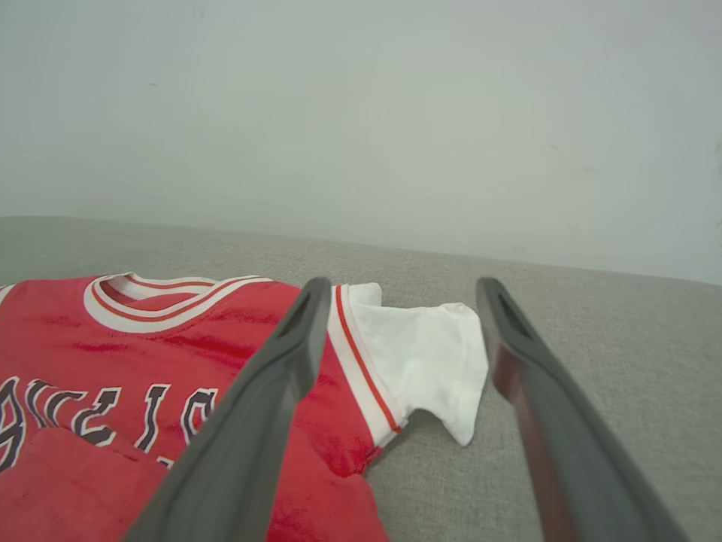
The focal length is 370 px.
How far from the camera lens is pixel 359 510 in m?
0.16

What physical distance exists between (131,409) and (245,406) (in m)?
0.20

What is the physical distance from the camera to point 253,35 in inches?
19.97

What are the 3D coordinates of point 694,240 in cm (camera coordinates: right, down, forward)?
(47.3, -4.3, 46.2)

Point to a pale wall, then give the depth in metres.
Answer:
[401, 114], 0.499 metres

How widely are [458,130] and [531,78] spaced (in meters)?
0.11

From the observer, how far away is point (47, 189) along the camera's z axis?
760 millimetres

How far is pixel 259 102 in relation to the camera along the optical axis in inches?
21.65

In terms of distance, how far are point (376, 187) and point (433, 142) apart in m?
0.11

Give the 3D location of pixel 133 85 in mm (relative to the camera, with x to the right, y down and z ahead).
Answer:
(-356, -291, 596)

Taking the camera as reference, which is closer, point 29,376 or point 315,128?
point 29,376

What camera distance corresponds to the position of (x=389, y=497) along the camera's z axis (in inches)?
7.03

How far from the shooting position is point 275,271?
0.37m

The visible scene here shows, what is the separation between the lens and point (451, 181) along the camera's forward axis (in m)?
0.52

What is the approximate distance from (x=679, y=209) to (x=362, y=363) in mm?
509

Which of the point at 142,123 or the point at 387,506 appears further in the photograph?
the point at 142,123

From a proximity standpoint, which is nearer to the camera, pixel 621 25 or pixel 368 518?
pixel 368 518

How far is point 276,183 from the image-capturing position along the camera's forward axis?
605mm

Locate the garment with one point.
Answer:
[147,339]
